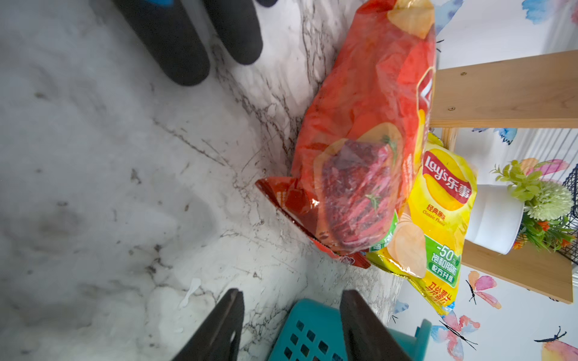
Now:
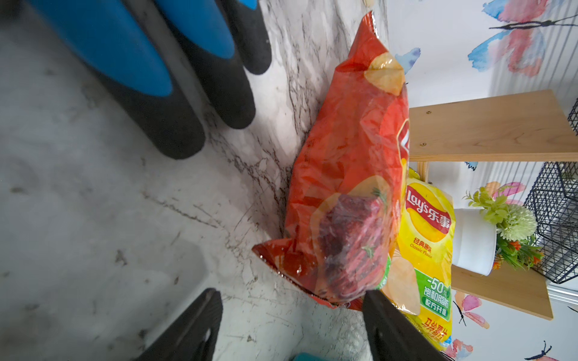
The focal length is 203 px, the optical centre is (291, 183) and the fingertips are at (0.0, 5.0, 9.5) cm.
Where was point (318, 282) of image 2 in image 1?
[319, 223]
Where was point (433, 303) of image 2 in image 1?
[440, 269]
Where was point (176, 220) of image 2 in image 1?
[185, 151]
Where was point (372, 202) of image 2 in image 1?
[380, 149]
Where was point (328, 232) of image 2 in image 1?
[331, 174]
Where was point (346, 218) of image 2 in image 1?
[351, 162]
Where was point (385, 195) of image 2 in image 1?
[395, 144]
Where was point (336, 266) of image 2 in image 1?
[337, 210]
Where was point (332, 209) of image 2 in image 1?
[337, 153]
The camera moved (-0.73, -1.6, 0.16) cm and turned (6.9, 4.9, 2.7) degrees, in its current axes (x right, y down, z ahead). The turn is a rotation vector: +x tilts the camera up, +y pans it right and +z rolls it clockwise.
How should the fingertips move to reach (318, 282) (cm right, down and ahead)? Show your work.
In image 1: (319, 223)
Lens distortion: small, but non-square pixels can throw off triangulation
Estimated depth ≈ 10.8 cm
Right of the camera ≈ 1.4 cm
Down from the camera ≈ 4.9 cm
From the fingertips = (right, down, depth) − fingertips = (1.4, 4.9, 10.8) − (0.0, 5.0, 9.5) = (1.4, -0.1, 1.3) cm
Between the fingers? maybe
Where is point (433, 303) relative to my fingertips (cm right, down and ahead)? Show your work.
In image 1: (440, 269)
Lens distortion: small, but non-square pixels can throw off triangulation
Estimated depth ≈ 22.3 cm
Right of the camera ≈ 15.6 cm
Down from the camera ≈ 12.4 cm
From the fingertips = (right, down, depth) − fingertips = (15.6, 12.4, 22.3) − (0.0, 5.0, 9.5) = (15.6, 7.4, 12.8) cm
Between the fingers? no
